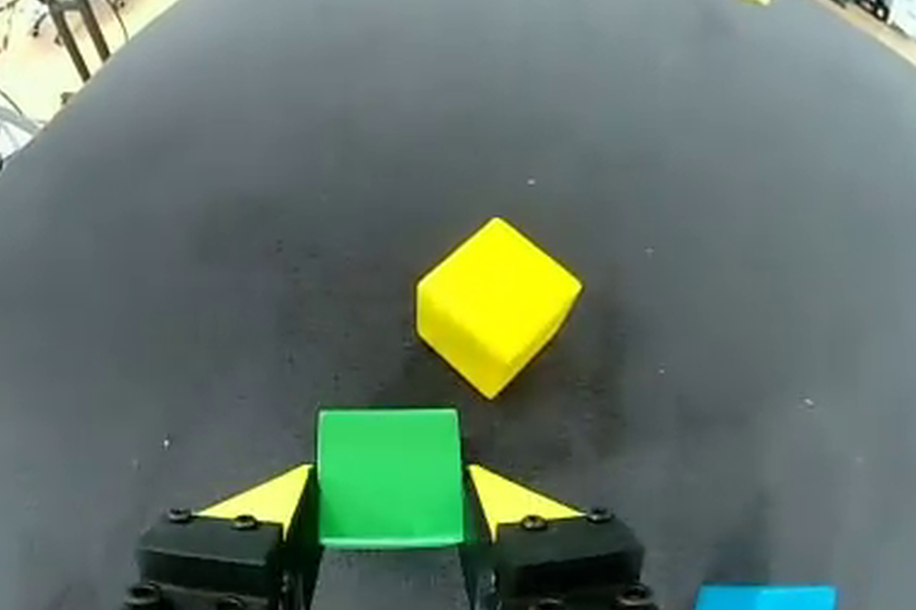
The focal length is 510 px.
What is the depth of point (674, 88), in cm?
21.0
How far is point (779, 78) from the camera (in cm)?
22.4
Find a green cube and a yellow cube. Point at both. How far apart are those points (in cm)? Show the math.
Green cube: pixel (388, 463), depth: about 10.1 cm
Yellow cube: pixel (497, 298), depth: about 12.2 cm
Offset across the image: about 4.2 cm
Depth offset = 12.2 - 10.1 = 2.1 cm
Distance = sqrt(offset across the image^2 + depth offset^2) = sqrt(4.2^2 + 2.1^2) = 4.7 cm
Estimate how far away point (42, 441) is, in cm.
13.0
